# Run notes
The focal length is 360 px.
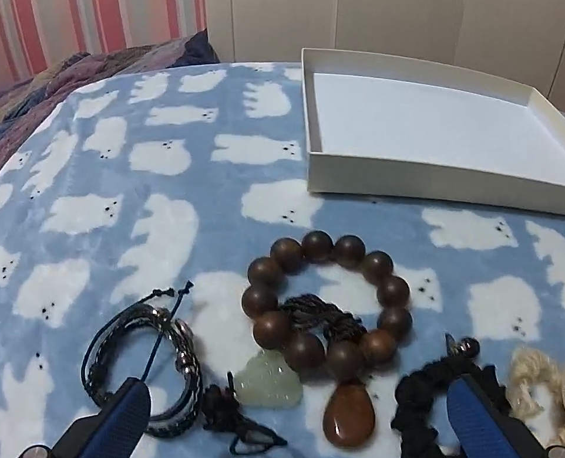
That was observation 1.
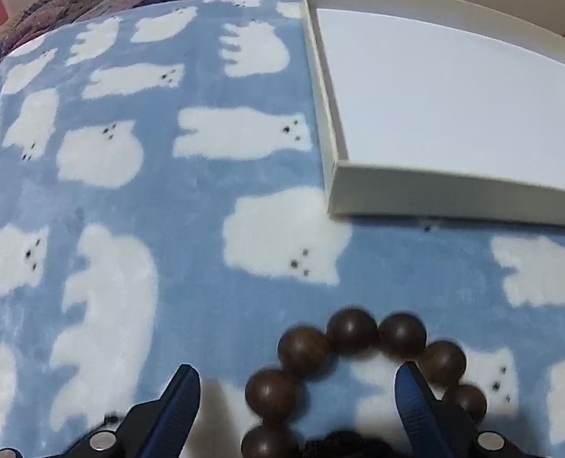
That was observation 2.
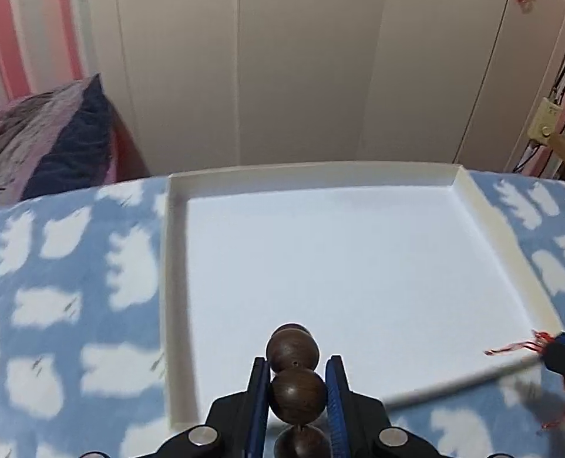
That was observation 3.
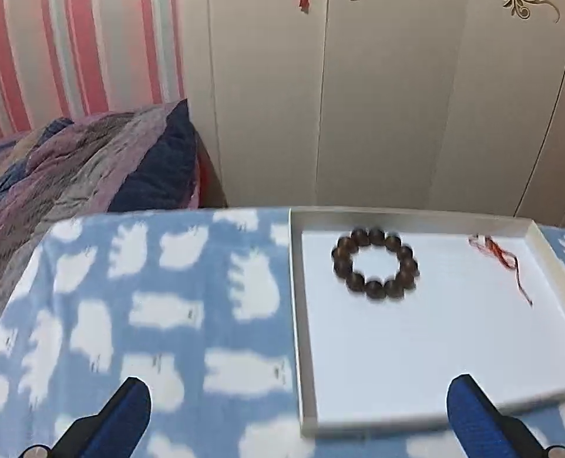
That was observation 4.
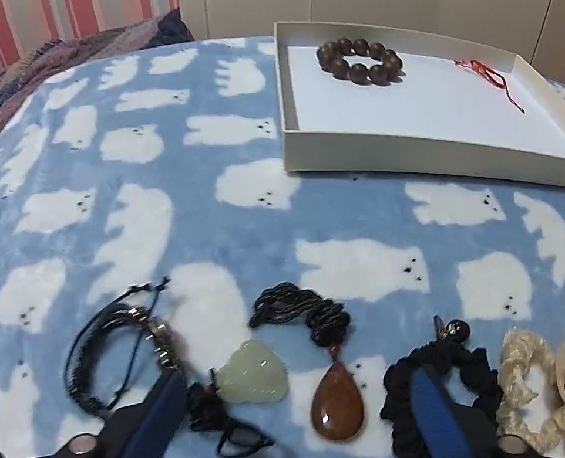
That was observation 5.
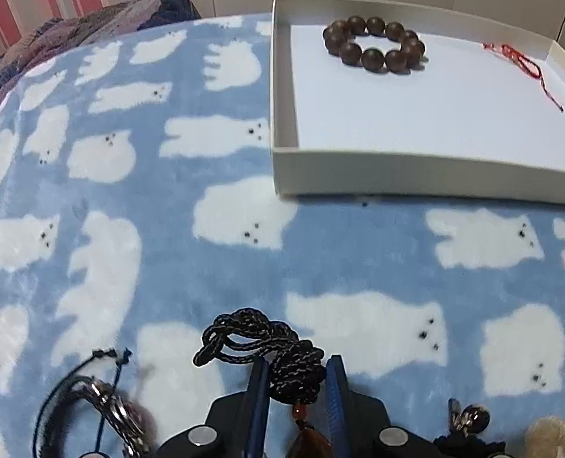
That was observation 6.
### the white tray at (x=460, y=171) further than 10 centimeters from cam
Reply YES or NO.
YES

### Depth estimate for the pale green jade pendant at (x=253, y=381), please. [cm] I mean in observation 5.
15.8 centimeters

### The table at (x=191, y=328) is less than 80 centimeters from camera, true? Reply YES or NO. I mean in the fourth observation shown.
YES

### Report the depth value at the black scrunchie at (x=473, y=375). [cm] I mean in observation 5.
14.9 centimeters

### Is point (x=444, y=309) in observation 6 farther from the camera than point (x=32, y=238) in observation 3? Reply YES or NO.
NO

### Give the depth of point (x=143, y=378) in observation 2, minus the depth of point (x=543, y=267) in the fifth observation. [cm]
-7.9 centimeters

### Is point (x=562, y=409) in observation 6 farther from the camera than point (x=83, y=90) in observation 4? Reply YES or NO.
NO

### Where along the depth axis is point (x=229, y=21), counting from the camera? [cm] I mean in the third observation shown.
86.1 centimeters

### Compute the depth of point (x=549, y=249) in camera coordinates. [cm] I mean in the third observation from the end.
36.7 centimeters

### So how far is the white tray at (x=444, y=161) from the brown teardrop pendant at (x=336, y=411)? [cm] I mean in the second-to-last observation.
18.8 centimeters

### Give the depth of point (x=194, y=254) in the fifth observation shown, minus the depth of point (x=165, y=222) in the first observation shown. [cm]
-3.4 centimeters

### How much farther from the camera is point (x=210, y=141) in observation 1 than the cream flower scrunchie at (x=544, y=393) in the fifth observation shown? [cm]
16.5 centimeters

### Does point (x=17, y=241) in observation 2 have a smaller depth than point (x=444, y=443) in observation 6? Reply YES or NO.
NO

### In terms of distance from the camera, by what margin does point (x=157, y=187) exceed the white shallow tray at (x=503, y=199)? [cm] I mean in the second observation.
2.4 centimeters

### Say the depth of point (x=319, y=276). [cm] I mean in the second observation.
15.0 centimeters

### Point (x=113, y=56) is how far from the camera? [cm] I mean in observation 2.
24.6 centimeters

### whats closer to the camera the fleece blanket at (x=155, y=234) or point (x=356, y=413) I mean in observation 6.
point (x=356, y=413)

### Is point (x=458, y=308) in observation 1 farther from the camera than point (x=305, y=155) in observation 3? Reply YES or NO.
NO

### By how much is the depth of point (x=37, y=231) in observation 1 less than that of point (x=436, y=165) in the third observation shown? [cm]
14.8 centimeters

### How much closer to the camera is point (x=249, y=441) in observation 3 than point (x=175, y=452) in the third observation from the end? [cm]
15.6 centimeters

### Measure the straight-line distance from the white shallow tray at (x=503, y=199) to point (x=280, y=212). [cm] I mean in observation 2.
10.7 centimeters

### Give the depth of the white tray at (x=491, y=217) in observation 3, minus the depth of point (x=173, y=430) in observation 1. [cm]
20.3 centimeters

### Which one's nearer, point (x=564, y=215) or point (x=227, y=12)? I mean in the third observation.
point (x=564, y=215)

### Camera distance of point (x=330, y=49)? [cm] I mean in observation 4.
93.4 centimeters

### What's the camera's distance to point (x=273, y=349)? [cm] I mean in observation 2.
13.3 centimeters

